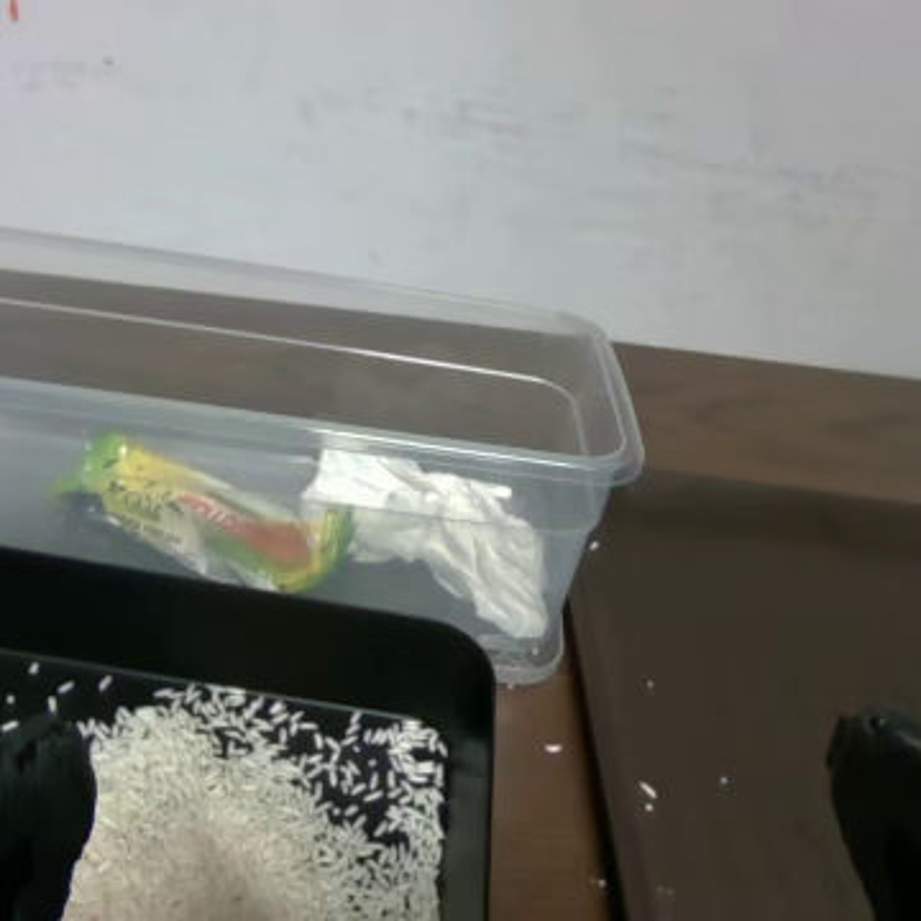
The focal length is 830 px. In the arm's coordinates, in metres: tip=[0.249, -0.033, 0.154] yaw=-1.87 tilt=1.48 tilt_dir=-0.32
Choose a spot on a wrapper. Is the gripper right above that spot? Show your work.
Wrapper: pixel (208, 502)
Where the gripper would land: below the picture
Error right in the picture ≈ -0.068 m
Error up in the picture ≈ 0.173 m
Picture right, in the arm's axes = (cos(yaw), sin(yaw)) = (cos(-1.87), sin(-1.87)) = (-0.295, -0.956)
Picture up, in the arm's axes = (-sin(yaw), cos(yaw)) = (0.956, -0.295)
Move = error right × picture right + error up × picture up = -0.068 × (-0.295, -0.956) + 0.173 × (0.956, -0.295) = (0.185, 0.014) m
Goal = tip + move = (0.249, -0.033) + (0.185, 0.014) = (0.434, -0.019) m
Length of the move = √(0.185² + 0.014²) = 0.186 m
Lined up (within 0.02 m)? 0.186 ≥ 0.02, so no
